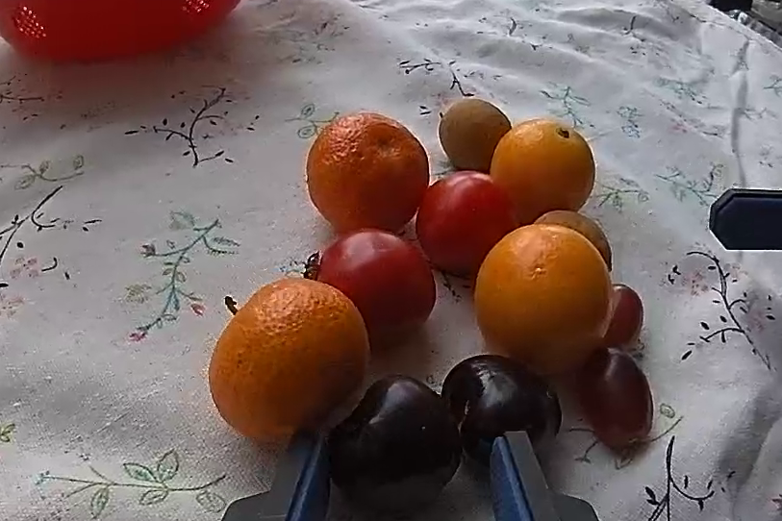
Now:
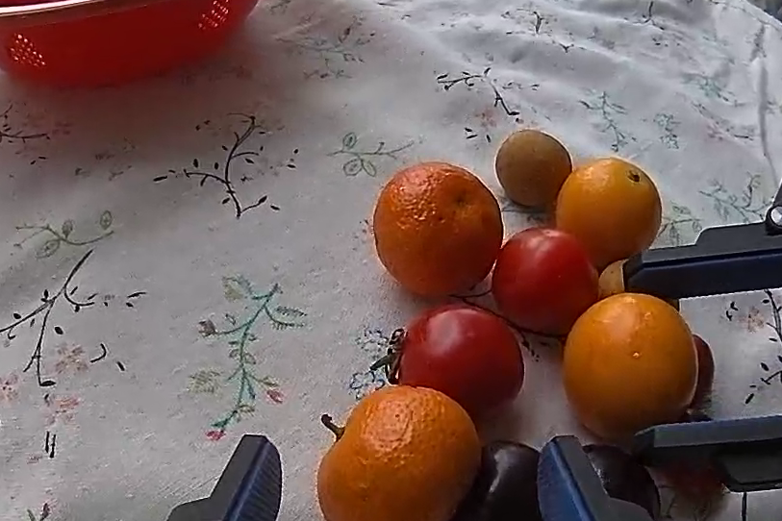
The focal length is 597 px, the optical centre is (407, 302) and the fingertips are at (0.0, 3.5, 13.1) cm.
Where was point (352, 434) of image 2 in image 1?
[243, 310]
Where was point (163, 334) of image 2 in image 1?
[108, 253]
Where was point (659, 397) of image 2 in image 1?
[564, 317]
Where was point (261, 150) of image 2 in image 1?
[225, 115]
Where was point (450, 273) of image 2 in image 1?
[372, 209]
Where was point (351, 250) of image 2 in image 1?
[291, 196]
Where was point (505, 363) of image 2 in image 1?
[415, 285]
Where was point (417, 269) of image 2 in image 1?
[338, 202]
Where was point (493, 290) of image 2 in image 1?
[417, 233]
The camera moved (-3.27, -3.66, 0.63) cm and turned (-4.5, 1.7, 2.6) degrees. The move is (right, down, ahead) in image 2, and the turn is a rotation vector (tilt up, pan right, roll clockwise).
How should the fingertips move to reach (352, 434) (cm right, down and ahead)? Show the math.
Same point in image 1: (243, 310)
Lens distortion: small
Without the rotation = (243, 310) rotated by (4.5, -1.7, -2.6) degrees = (223, 271)
Parallax in y = 271 - 434 = -163 px
Pixels from centre = 271 - 302 = -31 px
Depth = (focal length * move down - pixels from centre * move ahead) / parallax = (597 * (-3.66) - (-31) * 0.63) / (-163) = (-2185.02 - (-19.53)) / (-163) = -2165.49 / (-163) = 13.3 cm
Right of the camera = (x - centre x) * depth / focal length = (352 - 407) * 13.3 / 597 = -1.2 cm
Down from the camera = (y - centre y) * depth / focal length = (434 - 302) * 13.3 / 597 = 2.9 cm
From the fingertips = (right, down, depth) - fingertips = (-1.2, 2.9, 13.3) - (0.0, 3.5, 13.1) = (-1.2, -0.6, 0.2) cm
Is that point where the fingertips would close? yes
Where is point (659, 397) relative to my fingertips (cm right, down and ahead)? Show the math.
Same point in image 1: (564, 317)
Lens distortion: significant, but it mostly cancels in the depth
Without the rotation = (564, 317) rotated by (4.5, -1.7, -2.6) degrees = (545, 263)
Parallax in y = 263 - 397 = -134 px
Pixels from centre = 263 - 302 = -39 px
Depth = (focal length * move down - pixels from centre * move ahead) / parallax = (597 * (-3.66) - (-39) * 0.63) / (-134) = (-2185.02 - (-24.57)) / (-134) = -2160.45 / (-134) = 16.1 cm
Right of the camera ≈ 7.4 cm
Down from the camera ≈ 2.8 cm
From the fingertips = (right, down, depth) - fingertips = (7.4, 2.8, 16.1) - (0.0, 3.5, 13.1) = (7.4, -0.7, 3.0) cm
Is that point where the fingertips would close? no
